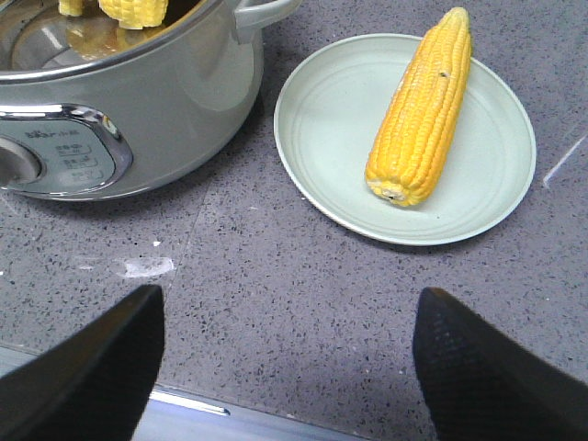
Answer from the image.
From the fingertips, the distance to the corn at (x=405, y=164) comes to twenty-one centimetres.
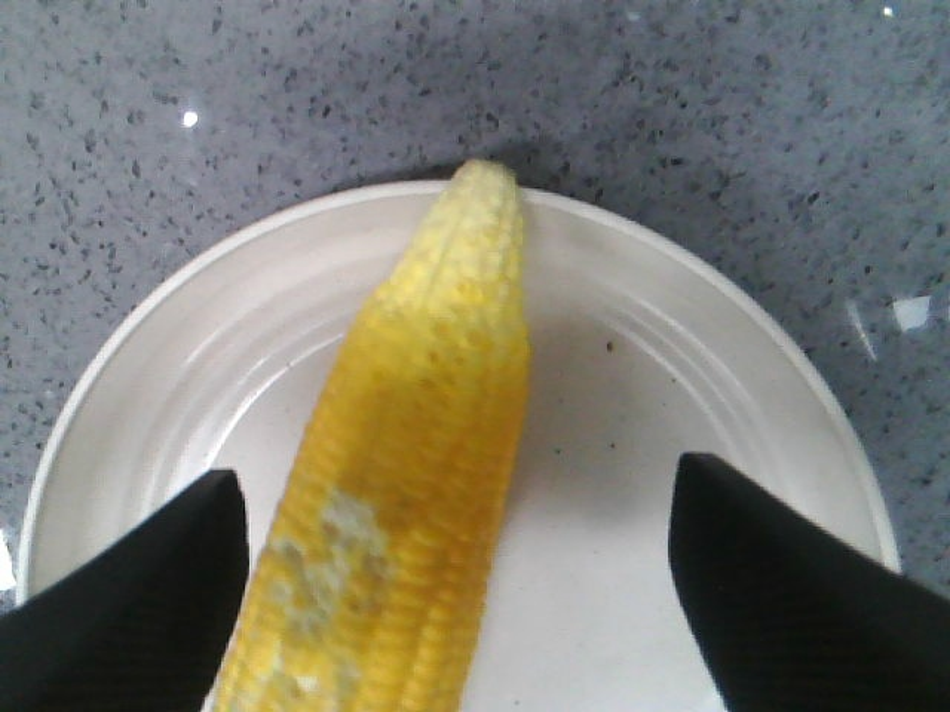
From the fingertips, the distance to the white plate comes to seven centimetres.
